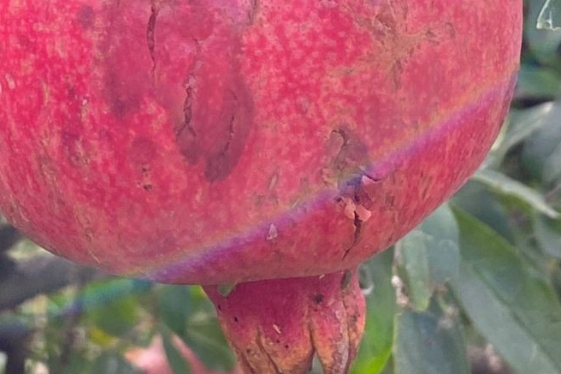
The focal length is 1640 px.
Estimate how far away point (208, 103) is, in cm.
25.2
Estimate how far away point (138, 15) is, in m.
0.253
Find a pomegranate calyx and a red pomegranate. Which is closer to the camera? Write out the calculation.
Pomegranate calyx: at (292, 327), depth ≈ 28.4 cm
Red pomegranate: at (227, 41), depth ≈ 25.1 cm
Compare the depths: 25.1 < 28.4
Closer to the camera: red pomegranate
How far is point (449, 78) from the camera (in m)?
0.263
